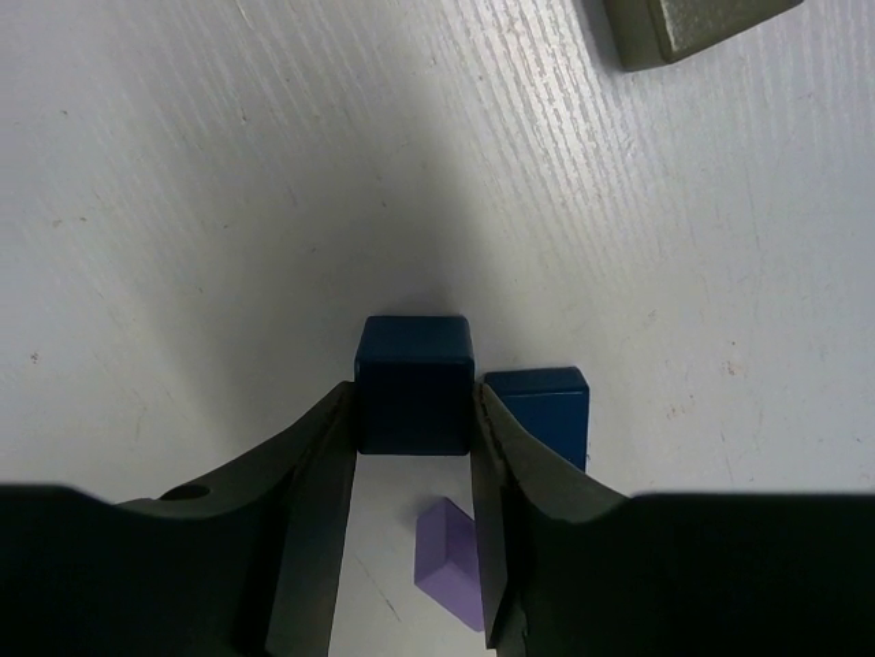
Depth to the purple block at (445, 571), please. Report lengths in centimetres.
Approx. 16.0 cm

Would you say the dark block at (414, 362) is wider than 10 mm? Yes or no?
Yes

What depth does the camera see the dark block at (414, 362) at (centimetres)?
Approx. 13.5 cm

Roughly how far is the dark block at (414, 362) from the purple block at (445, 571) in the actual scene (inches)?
Approx. 2.7 in

